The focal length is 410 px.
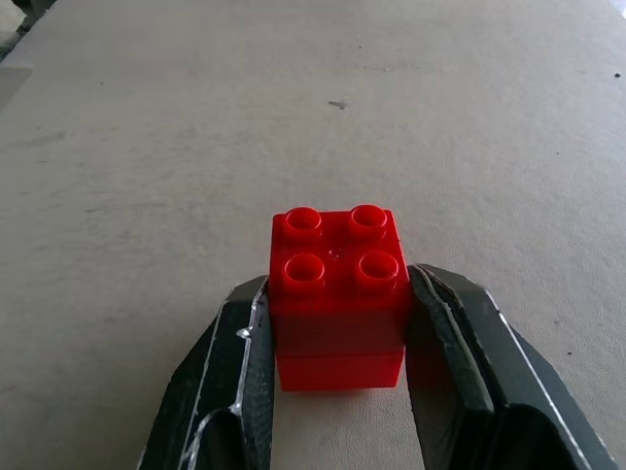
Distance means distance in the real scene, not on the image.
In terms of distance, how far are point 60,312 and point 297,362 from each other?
82 millimetres

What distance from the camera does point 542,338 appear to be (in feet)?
0.383

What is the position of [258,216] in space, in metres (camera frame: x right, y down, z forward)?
(-0.020, -0.007, 0.149)

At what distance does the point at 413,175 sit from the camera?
0.524 feet

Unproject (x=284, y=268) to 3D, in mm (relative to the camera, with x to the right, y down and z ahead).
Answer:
(-6, 7, 84)

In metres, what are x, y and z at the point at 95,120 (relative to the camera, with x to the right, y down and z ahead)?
(-0.101, -0.053, 0.184)

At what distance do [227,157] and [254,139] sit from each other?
0.015m

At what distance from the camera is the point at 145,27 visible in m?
0.236

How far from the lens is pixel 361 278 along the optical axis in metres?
0.082

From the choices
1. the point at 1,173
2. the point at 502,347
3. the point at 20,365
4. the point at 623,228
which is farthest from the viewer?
the point at 1,173

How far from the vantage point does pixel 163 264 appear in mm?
136

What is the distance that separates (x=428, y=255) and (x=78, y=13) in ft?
0.851

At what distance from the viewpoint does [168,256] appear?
13.9cm

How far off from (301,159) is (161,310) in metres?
0.081

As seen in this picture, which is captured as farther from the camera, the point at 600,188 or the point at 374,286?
the point at 600,188

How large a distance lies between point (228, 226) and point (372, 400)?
7.7cm

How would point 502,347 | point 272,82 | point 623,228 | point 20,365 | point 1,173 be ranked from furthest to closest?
point 272,82, point 1,173, point 623,228, point 20,365, point 502,347

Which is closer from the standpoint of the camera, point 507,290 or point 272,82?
point 507,290

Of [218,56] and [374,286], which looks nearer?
[374,286]

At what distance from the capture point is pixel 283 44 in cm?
22.1

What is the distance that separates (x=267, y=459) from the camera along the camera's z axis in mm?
77

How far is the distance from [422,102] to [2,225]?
180 mm

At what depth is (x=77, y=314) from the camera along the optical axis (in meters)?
0.124
